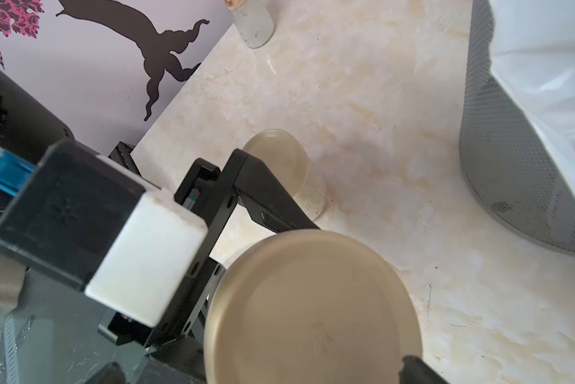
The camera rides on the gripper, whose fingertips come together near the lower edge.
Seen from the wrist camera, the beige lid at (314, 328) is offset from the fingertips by 0.018 meters right.
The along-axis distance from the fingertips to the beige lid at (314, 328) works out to 0.014 meters.
